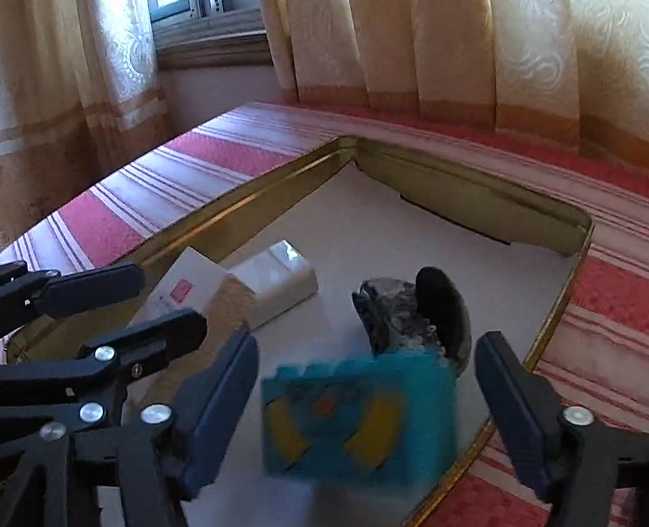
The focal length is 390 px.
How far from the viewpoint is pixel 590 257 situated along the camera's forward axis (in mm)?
216

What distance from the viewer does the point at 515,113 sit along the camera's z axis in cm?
33.6

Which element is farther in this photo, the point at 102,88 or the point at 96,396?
the point at 102,88

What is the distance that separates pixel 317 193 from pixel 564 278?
184 millimetres

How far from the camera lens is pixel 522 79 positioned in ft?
0.999

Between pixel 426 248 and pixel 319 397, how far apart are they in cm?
14.5

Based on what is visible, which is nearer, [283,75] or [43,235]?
[43,235]

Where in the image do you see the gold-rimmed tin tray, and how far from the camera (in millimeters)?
[560,305], 137 millimeters

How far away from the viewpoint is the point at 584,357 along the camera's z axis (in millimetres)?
163

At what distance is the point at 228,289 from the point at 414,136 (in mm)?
295

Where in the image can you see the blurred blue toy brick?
(361, 422)

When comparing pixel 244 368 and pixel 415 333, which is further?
pixel 415 333

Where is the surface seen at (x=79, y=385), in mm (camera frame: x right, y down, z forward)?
(-73, 37, 93)

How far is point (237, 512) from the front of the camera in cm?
13.3

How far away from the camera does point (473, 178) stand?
227 millimetres

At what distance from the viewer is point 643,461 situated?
0.052 metres

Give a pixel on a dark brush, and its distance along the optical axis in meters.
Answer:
(416, 313), 0.165 meters

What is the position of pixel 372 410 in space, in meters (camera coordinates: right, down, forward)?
(0.014, 0.046, 0.114)

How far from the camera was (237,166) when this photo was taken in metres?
0.389

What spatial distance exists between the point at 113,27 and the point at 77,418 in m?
0.854
